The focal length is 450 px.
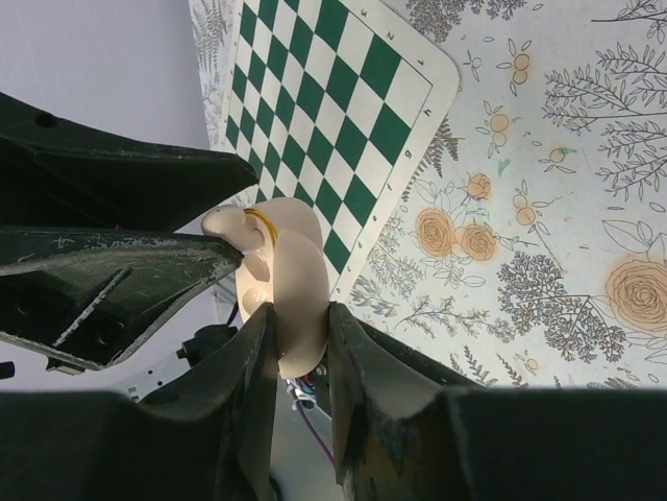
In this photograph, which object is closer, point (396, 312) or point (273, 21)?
point (396, 312)

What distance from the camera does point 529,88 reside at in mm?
270

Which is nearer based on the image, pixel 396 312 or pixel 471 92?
pixel 471 92

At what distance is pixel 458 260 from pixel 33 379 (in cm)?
71.3

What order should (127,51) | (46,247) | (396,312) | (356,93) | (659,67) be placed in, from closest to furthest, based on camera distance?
(46,247)
(659,67)
(356,93)
(396,312)
(127,51)

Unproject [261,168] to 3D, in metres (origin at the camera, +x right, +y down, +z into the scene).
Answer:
(-0.094, -0.105, 0.575)

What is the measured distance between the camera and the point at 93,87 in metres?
0.669

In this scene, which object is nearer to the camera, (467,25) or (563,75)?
(563,75)

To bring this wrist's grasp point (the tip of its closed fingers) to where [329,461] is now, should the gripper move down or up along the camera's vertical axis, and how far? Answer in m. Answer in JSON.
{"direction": "down", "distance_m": 0.271}

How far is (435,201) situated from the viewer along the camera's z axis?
0.351 meters

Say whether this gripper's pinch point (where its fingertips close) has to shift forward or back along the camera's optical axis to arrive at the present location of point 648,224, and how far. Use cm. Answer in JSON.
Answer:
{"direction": "forward", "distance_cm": 8.9}

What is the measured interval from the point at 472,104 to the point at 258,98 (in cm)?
30.4

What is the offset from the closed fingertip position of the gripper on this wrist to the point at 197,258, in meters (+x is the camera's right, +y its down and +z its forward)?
(-0.032, -0.018, -0.010)

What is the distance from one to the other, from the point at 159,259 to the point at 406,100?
263mm

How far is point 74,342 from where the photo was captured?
0.163 m

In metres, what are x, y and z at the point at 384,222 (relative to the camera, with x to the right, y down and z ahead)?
(0.044, -0.024, 0.404)

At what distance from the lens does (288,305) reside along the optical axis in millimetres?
131

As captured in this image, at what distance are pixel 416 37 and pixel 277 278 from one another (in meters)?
0.264

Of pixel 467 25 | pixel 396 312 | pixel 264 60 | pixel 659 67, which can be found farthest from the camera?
pixel 264 60

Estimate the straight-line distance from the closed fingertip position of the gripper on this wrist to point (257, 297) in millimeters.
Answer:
16

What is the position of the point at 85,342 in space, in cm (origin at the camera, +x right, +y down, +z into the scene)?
(-9.5, 3.5, 16.6)

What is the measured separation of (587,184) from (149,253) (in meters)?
0.234

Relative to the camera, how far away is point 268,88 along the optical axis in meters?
0.512

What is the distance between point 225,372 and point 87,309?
95 millimetres

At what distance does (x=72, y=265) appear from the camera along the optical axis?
5.62 inches

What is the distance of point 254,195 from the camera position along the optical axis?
611 millimetres

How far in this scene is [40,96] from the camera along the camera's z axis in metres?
0.631
